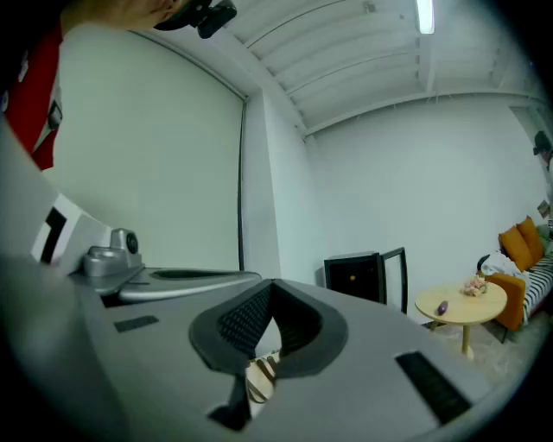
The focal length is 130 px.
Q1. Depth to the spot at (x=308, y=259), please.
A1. 957 mm

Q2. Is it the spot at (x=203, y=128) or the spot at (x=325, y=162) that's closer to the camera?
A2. the spot at (x=203, y=128)

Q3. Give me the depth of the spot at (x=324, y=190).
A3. 1529 mm

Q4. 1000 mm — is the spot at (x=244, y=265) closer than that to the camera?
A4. yes

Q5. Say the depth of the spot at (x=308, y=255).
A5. 983 mm

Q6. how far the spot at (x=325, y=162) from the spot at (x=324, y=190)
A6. 387 mm

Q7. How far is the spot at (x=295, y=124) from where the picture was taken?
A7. 1529 mm

